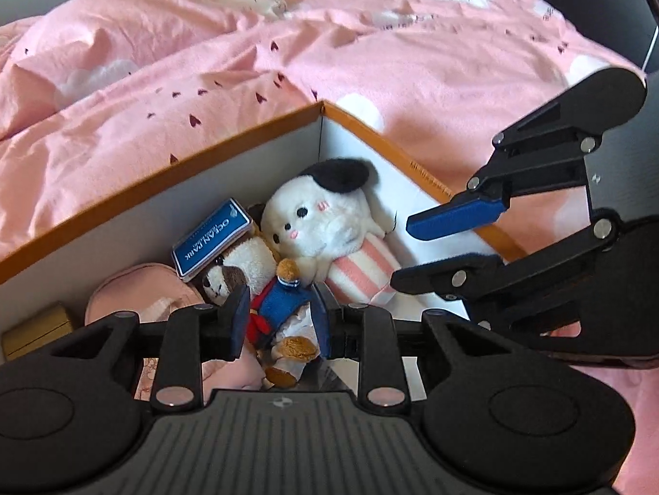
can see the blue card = Yes
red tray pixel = Red tray not visible
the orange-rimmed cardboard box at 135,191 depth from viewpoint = 7.9 inches
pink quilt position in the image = 231,42
